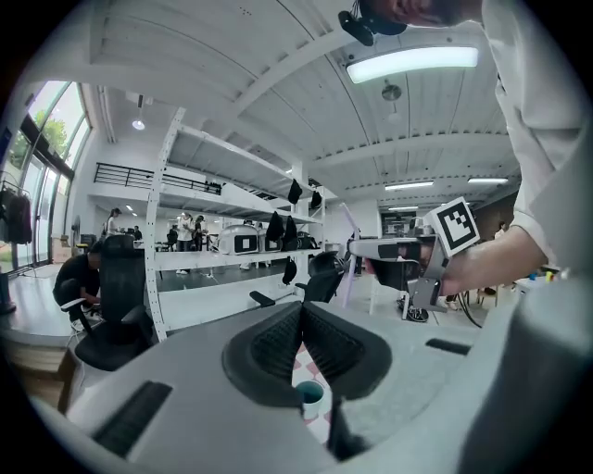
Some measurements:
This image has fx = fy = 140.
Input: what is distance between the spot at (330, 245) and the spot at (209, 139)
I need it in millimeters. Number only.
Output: 4802
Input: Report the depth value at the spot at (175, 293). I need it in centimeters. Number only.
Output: 92.2
